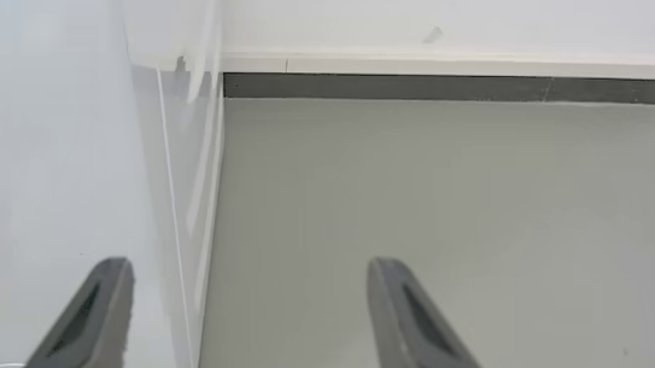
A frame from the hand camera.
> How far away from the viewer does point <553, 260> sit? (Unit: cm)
72.1 centimeters
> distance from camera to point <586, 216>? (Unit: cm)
78.4 centimeters
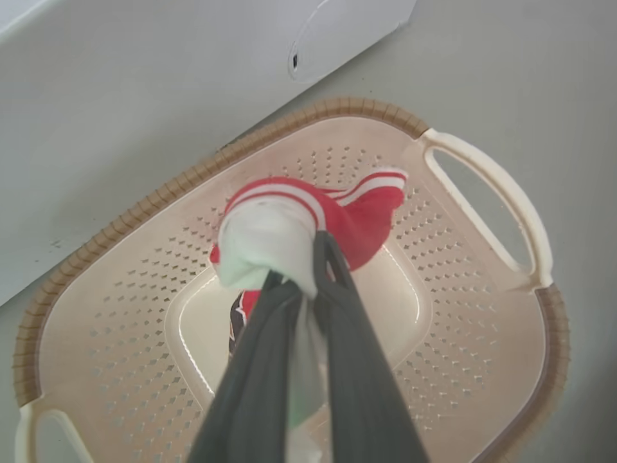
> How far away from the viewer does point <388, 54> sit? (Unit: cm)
37.4 centimeters
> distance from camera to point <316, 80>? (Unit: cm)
31.7 centimeters
